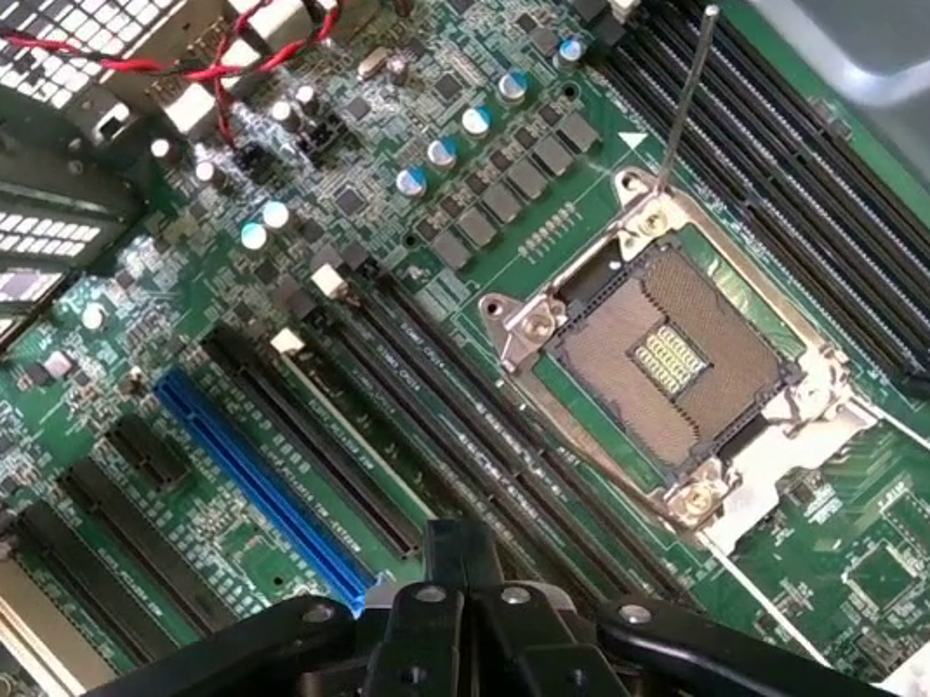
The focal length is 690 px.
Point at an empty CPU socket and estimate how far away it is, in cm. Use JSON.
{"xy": [668, 358], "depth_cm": 20.7}
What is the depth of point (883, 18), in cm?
17.7
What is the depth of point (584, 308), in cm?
20.5
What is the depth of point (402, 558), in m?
0.20
